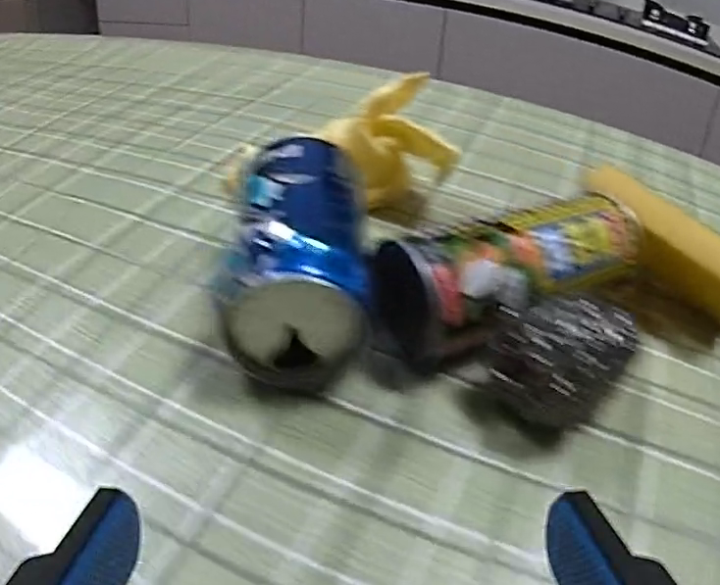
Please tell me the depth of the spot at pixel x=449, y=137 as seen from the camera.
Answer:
About 45 centimeters.
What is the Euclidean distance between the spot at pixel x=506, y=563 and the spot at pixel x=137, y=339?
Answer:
About 17 centimeters.
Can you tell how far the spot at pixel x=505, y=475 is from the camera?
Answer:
About 21 centimeters.
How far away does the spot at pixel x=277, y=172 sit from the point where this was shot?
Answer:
About 25 centimeters.
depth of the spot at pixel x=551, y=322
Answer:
About 21 centimeters.
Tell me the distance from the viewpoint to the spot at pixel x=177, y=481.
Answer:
About 19 centimeters.
